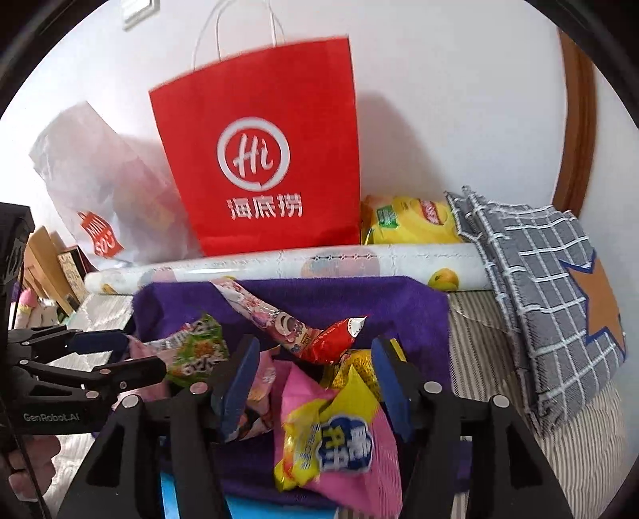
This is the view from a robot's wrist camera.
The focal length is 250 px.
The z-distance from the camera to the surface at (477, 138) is 0.290 m.
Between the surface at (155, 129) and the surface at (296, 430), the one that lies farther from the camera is the surface at (155, 129).
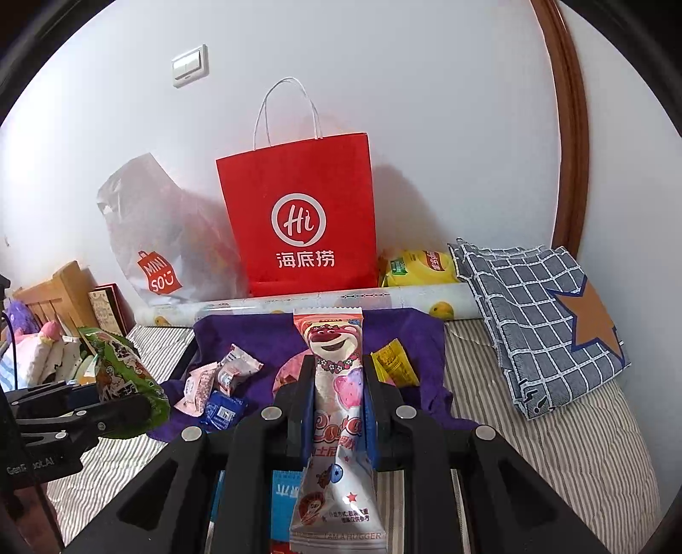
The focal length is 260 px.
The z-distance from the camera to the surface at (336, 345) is 0.112 m.
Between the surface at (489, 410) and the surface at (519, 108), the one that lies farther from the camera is the surface at (519, 108).
